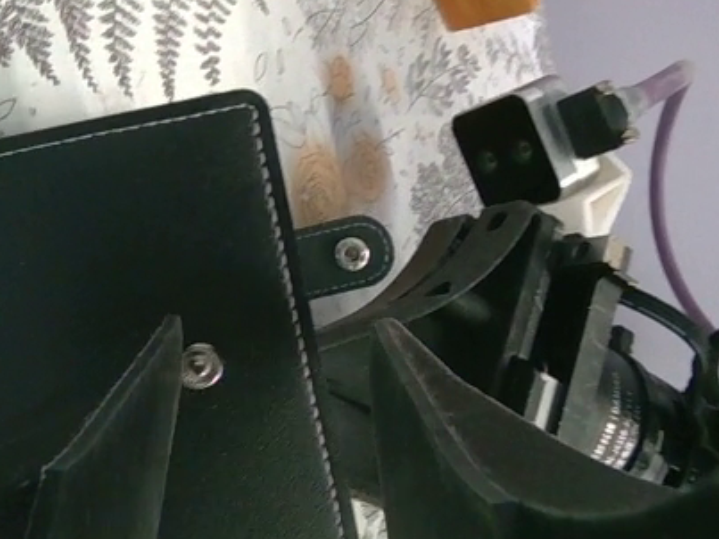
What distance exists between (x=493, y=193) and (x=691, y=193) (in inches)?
15.97

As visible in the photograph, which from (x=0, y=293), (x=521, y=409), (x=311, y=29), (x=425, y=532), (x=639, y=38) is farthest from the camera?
(x=639, y=38)

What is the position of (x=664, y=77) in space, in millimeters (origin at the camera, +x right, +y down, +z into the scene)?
(110, -70, 286)

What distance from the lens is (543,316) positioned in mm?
238

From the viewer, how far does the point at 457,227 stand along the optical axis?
26.2 centimetres

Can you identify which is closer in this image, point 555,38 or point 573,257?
point 573,257

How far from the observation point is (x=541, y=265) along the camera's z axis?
0.778ft

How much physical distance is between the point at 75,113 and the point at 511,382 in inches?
5.56

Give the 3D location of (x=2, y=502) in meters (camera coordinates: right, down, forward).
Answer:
(-0.029, 0.019, 0.060)

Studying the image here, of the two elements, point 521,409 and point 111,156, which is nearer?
point 111,156

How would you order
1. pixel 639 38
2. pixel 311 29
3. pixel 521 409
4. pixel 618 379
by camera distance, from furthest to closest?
pixel 639 38 → pixel 311 29 → pixel 618 379 → pixel 521 409

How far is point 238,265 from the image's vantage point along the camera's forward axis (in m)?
0.160

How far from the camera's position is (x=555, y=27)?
636 mm

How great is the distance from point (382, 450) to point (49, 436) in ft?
0.195

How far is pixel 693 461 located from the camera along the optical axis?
261mm

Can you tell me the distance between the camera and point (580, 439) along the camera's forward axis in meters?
0.226

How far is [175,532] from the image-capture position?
0.504ft

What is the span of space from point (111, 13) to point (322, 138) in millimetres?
108

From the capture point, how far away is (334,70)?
12.13 inches

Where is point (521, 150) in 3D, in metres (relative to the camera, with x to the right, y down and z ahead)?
(0.056, -0.042, 0.273)

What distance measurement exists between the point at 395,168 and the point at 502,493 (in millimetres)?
287

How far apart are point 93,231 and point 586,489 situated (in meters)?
0.103

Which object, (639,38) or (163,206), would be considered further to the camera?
(639,38)
